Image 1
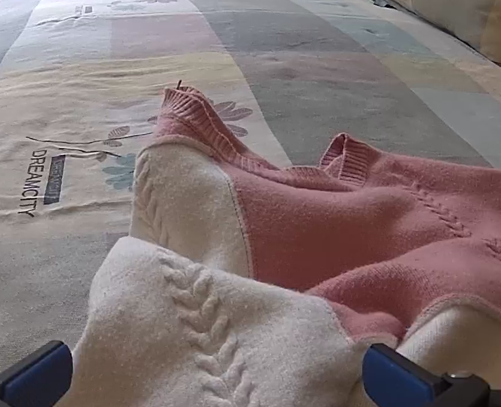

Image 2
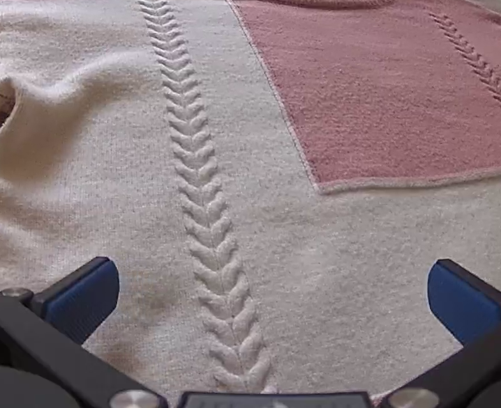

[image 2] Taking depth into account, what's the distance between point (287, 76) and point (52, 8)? 16.4 cm
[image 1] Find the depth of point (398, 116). 53.3 cm
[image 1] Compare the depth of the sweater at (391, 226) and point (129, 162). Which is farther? point (129, 162)
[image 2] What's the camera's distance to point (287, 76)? 27.9 cm
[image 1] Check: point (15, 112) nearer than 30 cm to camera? no
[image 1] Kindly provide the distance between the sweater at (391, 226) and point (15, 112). 42.1 cm
